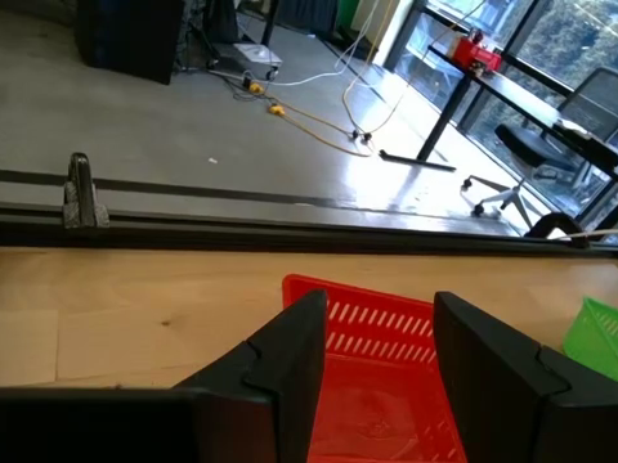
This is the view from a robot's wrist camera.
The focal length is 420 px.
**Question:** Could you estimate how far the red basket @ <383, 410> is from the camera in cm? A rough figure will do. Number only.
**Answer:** 28

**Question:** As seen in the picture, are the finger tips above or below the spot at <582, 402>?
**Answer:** above

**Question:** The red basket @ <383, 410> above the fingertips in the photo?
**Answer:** no

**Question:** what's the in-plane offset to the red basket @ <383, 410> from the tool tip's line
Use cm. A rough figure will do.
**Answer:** right 2, down 15

